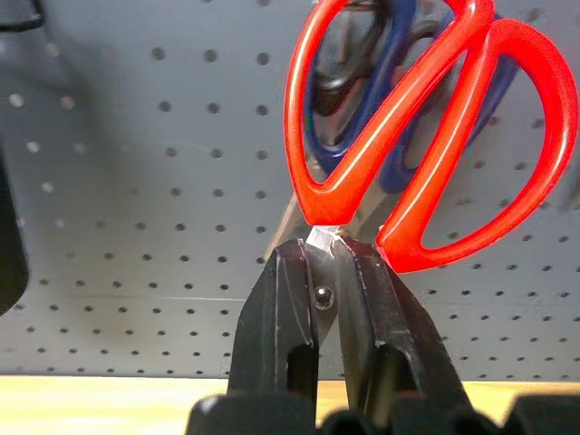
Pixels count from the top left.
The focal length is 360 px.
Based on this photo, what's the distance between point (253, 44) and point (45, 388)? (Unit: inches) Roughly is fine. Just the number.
12
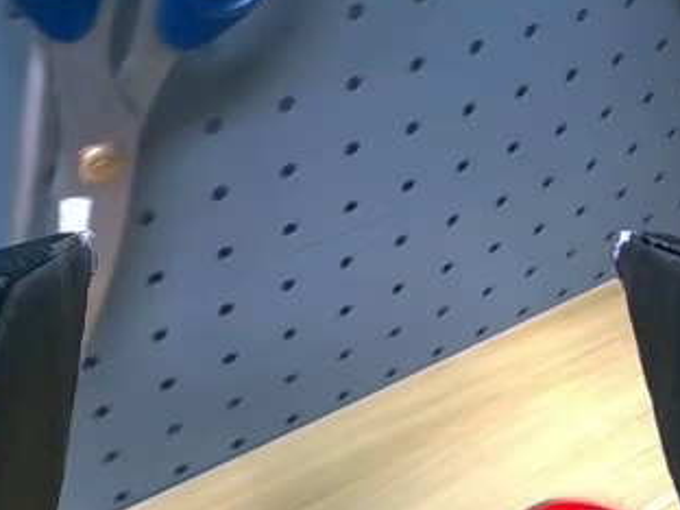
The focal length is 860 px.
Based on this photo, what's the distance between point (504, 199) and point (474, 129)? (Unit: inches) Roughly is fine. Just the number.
2
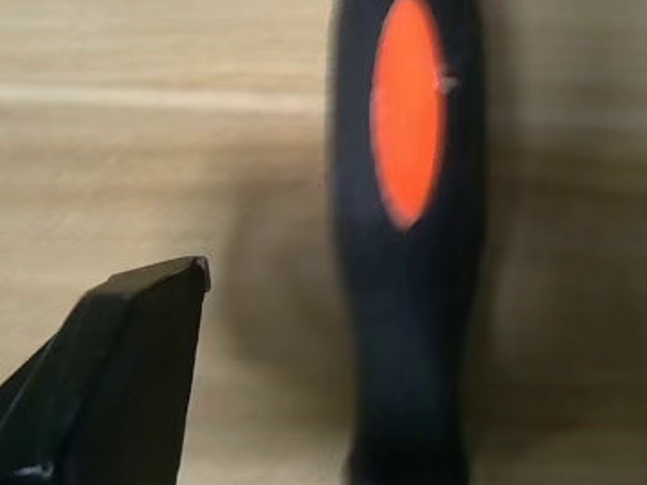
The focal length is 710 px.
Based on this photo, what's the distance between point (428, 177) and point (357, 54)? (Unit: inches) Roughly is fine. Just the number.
1
